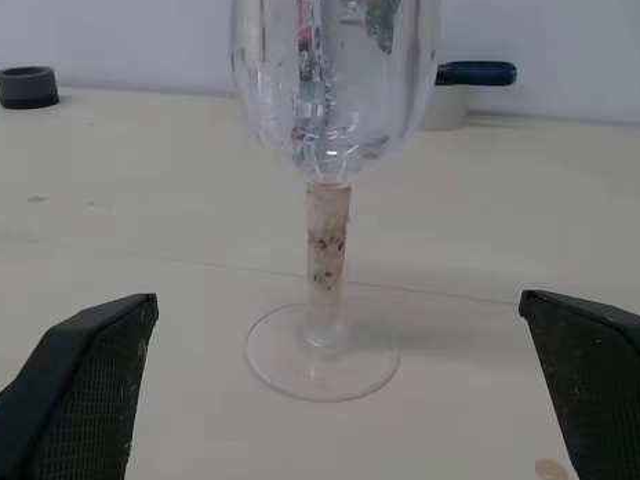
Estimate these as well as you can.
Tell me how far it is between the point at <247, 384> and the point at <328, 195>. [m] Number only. 0.085
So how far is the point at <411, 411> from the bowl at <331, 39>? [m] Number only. 0.142
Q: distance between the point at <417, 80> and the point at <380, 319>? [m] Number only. 0.120
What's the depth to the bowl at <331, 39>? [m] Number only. 0.178
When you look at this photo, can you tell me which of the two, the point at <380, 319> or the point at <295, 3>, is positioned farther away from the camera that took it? point at <380, 319>
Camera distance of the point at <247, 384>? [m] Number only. 0.223
